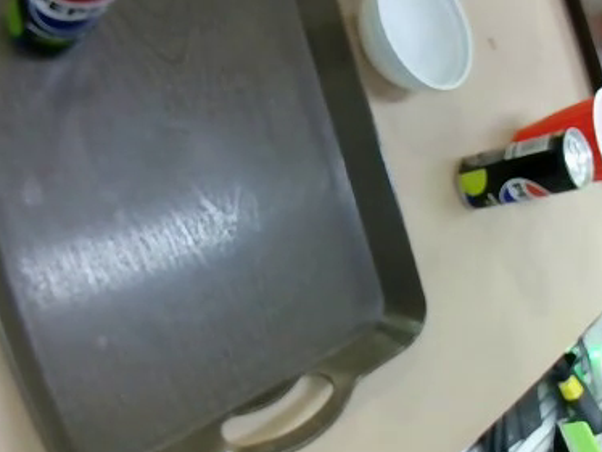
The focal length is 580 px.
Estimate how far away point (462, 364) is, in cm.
49.9
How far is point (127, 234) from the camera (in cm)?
30.6
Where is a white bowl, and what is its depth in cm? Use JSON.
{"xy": [412, 24], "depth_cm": 49.9}
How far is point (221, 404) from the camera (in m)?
0.334
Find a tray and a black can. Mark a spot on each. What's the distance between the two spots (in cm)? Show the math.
Tray: at (184, 214), depth ≈ 33.3 cm
Black can: at (535, 169), depth ≈ 46.8 cm
Difference in the image plane ≈ 24.9 cm
Depth difference = 46.8 - 33.3 = 13.5 cm
Distance = √(difference in the image plane² + depth difference²) = √(24.9² + 13.5²) = 28.3 cm
